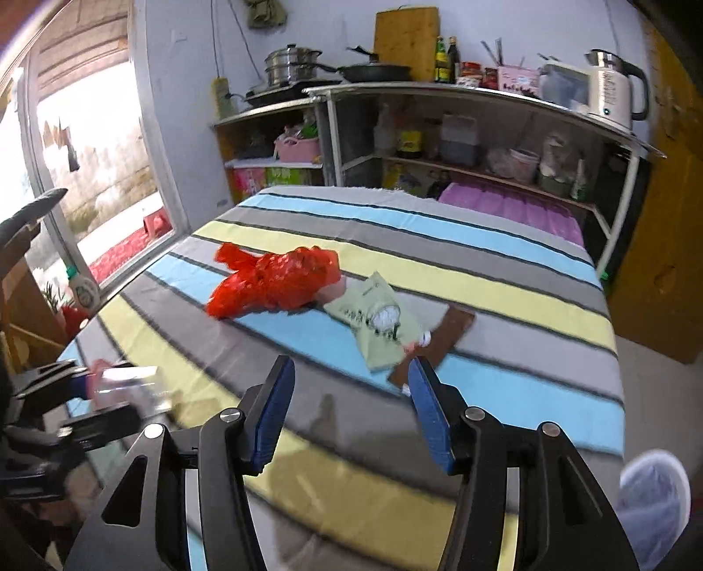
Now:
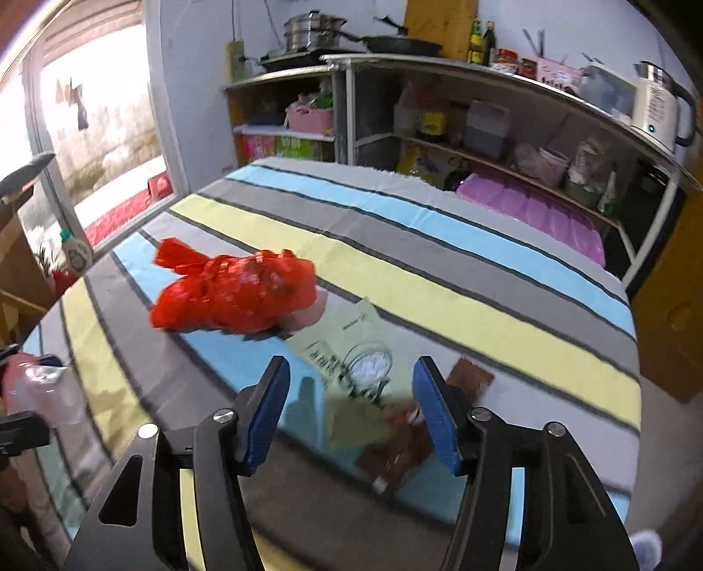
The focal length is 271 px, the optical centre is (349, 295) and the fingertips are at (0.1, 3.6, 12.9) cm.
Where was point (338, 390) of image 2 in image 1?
[366, 329]
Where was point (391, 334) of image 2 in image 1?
[397, 297]
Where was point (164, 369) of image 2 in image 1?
[222, 345]
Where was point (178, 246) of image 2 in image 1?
[234, 248]
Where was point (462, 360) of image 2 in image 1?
[450, 309]
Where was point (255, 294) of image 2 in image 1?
[300, 274]
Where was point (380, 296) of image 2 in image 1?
[384, 275]
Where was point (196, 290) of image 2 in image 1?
[252, 278]
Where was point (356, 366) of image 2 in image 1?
[376, 318]
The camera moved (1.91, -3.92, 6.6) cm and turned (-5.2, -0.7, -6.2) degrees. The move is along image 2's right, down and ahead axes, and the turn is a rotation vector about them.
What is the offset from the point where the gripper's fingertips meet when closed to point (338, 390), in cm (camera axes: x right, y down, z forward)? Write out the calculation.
Same point in image 1: (366, 329)
Lens distortion: small
Corrected for the turn = (366, 329) rotated by (5.2, 0.7, 6.2) degrees = (367, 306)
Shift in y = 306 − 390 = -84 px
Pixels from centre = 306 − 295 = 11 px
Depth = (focal length × move down − pixels from centre × move ahead) ÷ shift = (271 × (-3.92) − 11 × 6.6) ÷ (-84) = (-1062.32 − 72.6) ÷ (-84) = -1134.92 ÷ (-84) = 13.5 cm
Right of the camera ≈ -0.6 cm
Down from the camera ≈ 4.9 cm
From the fingertips = (right, down, depth) − fingertips = (-0.6, 4.9, 13.5) − (0.1, 3.6, 12.9) = (-0.7, 1.3, 0.6) cm
Would closing now pinch that exact spot? maybe
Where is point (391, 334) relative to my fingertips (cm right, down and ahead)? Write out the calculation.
Same point in image 1: (397, 297)
Lens distortion: small
Corrected for the turn = (397, 297) rotated by (5.2, 0.7, 6.2) degrees = (401, 278)
Shift in y = 278 − 334 = -56 px
Pixels from centre = 278 − 295 = -17 px
Depth = (focal length × move down − pixels from centre × move ahead) ÷ shift = (271 × (-3.92) − (-17) × 6.6) ÷ (-56) = (-1062.32 − (-112.2)) ÷ (-56) = -950.12 ÷ (-56) = 17.0 cm
Right of the camera = (x − centre x) × depth ÷ focal length = (391 − 349) × 17.0 ÷ 271 = 2.6 cm
Down from the camera = (y − centre y) × depth ÷ focal length = (334 − 295) × 17.0 ÷ 271 = 2.4 cm
From the fingertips = (right, down, depth) − fingertips = (2.6, 2.4, 17.0) − (0.1, 3.6, 12.9) = (2.5, -1.2, 4.1) cm
Would closing now pinch that exact spot? no
